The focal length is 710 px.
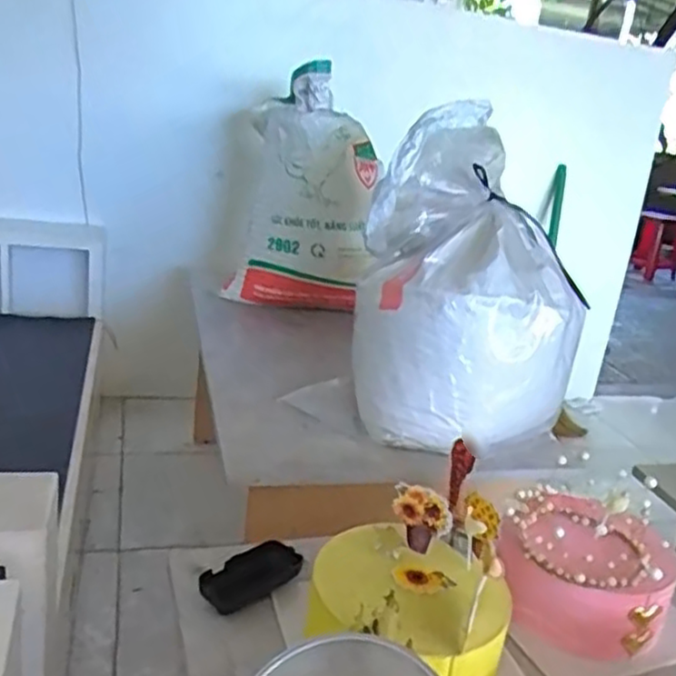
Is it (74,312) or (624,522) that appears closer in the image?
(624,522)

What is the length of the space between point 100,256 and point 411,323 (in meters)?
1.128

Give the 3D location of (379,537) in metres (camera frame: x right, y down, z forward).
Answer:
(0.040, 0.194, 0.688)

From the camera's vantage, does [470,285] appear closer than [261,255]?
Yes

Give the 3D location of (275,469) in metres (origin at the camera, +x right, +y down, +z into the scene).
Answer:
(-0.087, 0.184, 0.988)

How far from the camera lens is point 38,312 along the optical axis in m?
1.890

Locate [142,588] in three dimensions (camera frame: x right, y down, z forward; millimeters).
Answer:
(-381, 487, 1375)

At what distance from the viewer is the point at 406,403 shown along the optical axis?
108.5 cm

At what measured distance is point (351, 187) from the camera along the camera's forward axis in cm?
155.3

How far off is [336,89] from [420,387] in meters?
1.486

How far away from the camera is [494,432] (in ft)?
3.499

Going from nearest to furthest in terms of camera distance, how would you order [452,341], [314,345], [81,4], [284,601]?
1. [284,601]
2. [452,341]
3. [314,345]
4. [81,4]

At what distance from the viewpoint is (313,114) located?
5.114ft

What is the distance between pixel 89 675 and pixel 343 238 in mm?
974

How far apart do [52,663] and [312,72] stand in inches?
53.51

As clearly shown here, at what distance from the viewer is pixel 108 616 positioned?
131.4cm

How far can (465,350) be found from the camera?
102.1 centimetres

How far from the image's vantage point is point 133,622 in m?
1.302

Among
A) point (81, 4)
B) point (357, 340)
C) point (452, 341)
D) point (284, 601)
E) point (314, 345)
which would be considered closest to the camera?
point (284, 601)

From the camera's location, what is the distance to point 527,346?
1.031m

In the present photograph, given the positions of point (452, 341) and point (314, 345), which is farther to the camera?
point (314, 345)

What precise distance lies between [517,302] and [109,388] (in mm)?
1505
